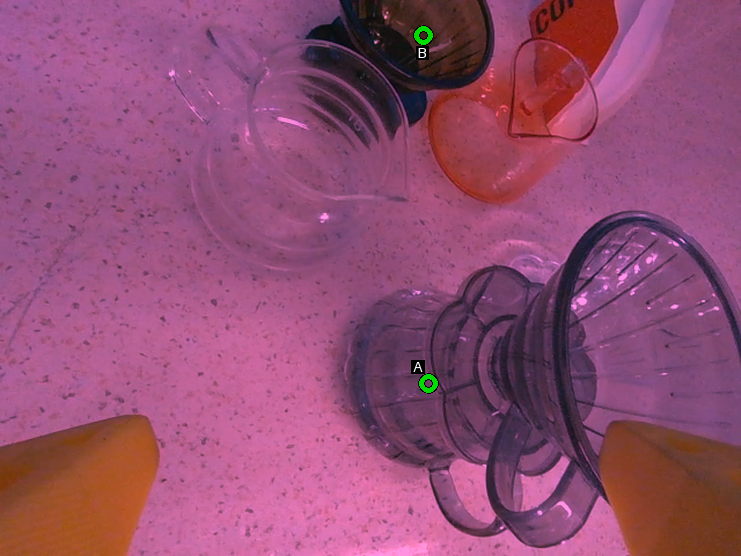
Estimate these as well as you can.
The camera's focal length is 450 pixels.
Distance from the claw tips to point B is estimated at twenty-nine centimetres.
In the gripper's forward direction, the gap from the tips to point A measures ten centimetres.
